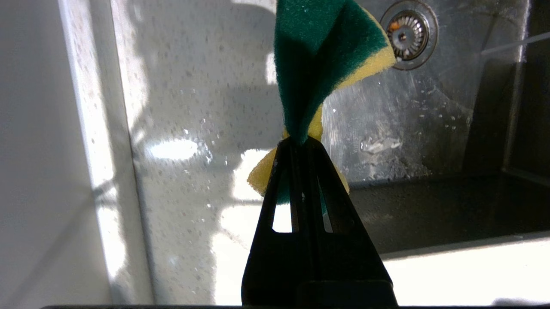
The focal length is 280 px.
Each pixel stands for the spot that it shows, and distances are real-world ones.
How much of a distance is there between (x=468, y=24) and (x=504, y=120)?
203 millimetres

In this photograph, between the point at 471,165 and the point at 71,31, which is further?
the point at 471,165

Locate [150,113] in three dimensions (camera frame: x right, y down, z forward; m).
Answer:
(-0.106, -0.040, 0.238)

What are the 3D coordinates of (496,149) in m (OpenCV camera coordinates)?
(0.449, -0.022, 0.556)

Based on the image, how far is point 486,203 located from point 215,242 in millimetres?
435

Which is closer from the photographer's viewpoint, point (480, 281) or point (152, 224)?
point (152, 224)

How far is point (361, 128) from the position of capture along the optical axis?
0.500 meters

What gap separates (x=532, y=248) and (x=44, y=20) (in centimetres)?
53.3

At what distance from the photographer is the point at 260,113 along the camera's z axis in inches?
9.93

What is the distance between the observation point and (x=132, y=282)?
0.226 meters

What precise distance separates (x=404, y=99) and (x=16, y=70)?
0.526 meters

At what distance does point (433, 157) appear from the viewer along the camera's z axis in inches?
21.30

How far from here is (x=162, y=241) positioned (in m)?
0.263

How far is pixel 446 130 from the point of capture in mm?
534

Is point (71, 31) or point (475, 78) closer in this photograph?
point (71, 31)

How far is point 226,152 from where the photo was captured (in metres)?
0.255

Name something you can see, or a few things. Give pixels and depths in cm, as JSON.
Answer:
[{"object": "green-yellow sponge", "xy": [318, 51], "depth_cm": 10.5}]

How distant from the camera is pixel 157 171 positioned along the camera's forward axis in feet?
0.817
